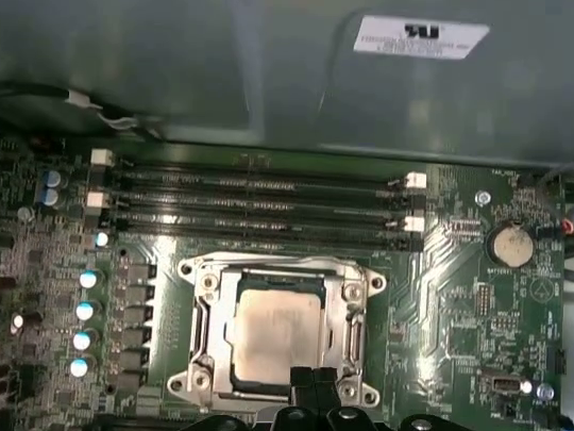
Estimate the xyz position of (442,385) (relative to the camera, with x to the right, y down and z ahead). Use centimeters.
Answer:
(7.7, 8.4, 20.5)

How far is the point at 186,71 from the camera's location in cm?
14.0

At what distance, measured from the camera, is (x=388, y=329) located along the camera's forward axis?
0.677ft

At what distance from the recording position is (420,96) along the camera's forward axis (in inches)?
5.54

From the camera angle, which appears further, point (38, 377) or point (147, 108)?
point (38, 377)

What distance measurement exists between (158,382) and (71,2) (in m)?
0.164

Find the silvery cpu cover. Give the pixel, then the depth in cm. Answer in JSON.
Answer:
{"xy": [208, 326], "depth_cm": 19.9}

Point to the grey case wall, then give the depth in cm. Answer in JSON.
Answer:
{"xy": [268, 61], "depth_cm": 12.5}

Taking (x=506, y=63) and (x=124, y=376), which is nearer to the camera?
(x=506, y=63)

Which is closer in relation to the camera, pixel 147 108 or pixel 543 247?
pixel 147 108

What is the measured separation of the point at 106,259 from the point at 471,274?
18.1 centimetres

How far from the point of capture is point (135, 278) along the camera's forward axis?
20.0 cm

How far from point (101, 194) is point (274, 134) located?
8.3 cm

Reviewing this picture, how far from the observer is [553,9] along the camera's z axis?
89 mm

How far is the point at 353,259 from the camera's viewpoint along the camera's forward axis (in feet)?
0.687

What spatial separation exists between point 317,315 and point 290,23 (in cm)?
13.4

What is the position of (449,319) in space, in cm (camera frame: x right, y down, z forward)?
(8.1, 5.2, 20.8)

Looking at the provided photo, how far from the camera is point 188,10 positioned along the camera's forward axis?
4.03 inches

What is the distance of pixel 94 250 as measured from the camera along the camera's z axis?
20.6cm
